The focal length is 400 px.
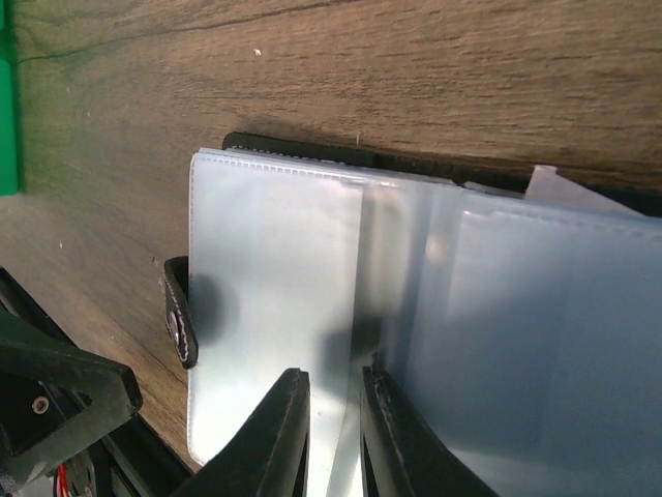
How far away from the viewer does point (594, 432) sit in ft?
0.198

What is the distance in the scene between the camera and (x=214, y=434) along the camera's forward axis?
11.9cm

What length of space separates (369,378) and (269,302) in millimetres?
32

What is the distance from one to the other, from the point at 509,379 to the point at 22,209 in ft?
1.272

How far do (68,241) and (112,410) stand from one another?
0.171 metres

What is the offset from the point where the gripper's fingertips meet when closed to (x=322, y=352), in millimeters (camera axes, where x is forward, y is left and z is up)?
(1, 3, 10)

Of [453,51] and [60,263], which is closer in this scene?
[453,51]

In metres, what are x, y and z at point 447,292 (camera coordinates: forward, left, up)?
(0.072, -0.021, -0.008)

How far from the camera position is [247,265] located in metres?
0.103

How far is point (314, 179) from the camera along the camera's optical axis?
3.50 inches

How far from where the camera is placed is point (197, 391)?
12.0 cm

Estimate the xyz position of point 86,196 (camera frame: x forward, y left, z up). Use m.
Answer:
(0.221, 0.134, 0.029)

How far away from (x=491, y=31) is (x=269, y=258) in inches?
2.60

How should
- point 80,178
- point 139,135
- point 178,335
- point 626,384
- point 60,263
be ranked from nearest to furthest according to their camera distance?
point 626,384
point 178,335
point 139,135
point 80,178
point 60,263

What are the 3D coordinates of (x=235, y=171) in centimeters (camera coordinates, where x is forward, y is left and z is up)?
(10.0, 2.3, 1.9)

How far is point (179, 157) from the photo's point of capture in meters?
0.149

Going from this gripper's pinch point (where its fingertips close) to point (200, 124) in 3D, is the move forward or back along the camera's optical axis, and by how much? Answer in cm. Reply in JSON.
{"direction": "forward", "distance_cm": 4.2}

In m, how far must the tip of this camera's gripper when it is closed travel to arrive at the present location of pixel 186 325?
0.043

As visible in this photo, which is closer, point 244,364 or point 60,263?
point 244,364

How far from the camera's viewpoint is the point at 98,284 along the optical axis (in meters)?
0.228

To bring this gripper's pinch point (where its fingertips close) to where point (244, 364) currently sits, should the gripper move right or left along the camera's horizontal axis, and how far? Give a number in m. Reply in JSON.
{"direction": "left", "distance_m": 0.024}

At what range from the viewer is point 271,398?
0.076m

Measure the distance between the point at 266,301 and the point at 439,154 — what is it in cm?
5.4

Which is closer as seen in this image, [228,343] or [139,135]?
[228,343]

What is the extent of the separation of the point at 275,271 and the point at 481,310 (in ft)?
0.164

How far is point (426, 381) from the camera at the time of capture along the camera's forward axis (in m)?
0.078

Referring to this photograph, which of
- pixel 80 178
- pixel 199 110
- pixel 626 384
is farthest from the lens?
pixel 80 178
